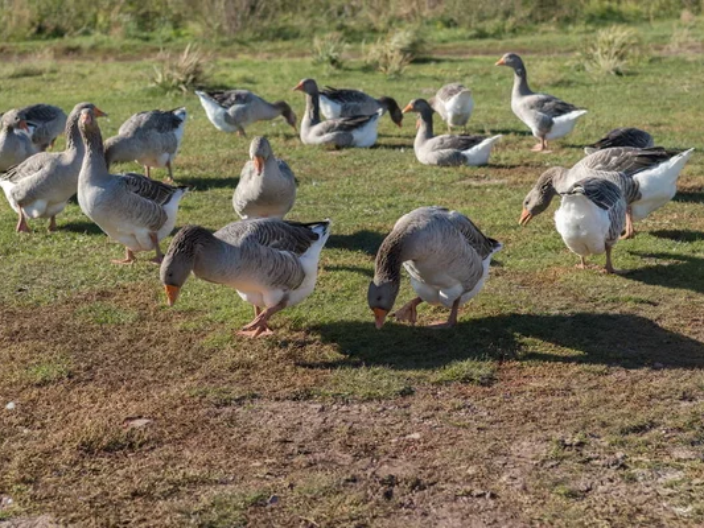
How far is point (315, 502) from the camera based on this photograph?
4.89 metres

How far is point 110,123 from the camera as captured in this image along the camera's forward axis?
1626 centimetres

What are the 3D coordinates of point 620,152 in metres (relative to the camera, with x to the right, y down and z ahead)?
(2.70, -1.13, 9.65)

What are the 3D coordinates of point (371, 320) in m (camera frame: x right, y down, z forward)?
(0.16, 0.44, 7.51)

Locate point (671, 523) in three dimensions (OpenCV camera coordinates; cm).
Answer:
(155, 126, 463)

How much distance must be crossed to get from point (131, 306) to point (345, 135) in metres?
6.71

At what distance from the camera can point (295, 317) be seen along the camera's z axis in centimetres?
763

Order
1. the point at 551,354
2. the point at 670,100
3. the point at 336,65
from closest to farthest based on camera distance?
the point at 551,354 < the point at 670,100 < the point at 336,65

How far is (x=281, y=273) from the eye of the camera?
6.89 m

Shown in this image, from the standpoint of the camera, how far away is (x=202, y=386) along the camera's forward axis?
635cm

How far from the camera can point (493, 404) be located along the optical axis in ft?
19.7

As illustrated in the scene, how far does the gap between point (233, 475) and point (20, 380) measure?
2.06m

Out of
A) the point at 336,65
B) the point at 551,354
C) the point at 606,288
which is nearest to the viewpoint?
the point at 551,354

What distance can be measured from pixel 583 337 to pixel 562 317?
42cm

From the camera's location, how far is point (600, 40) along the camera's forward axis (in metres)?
20.6

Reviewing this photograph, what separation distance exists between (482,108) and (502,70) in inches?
172

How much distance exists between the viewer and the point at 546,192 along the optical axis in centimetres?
890

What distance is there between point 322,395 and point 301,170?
7.03 m

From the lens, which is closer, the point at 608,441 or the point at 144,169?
the point at 608,441

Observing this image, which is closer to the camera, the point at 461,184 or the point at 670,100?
the point at 461,184

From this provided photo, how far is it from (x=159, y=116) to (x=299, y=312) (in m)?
5.25

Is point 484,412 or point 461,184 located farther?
point 461,184

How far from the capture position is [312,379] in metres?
6.42
